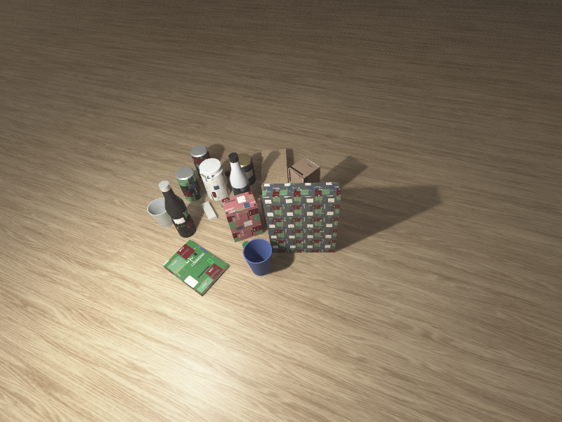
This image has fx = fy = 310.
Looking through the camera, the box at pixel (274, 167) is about 119.6 centimeters away.
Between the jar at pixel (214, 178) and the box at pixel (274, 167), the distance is 24.4 centimeters.
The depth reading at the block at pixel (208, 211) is 111.3 centimeters.
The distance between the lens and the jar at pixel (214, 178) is 107.4 centimeters.
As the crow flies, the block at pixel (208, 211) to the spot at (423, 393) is 82.2 centimeters.
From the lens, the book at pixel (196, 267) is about 97.0 centimeters away.
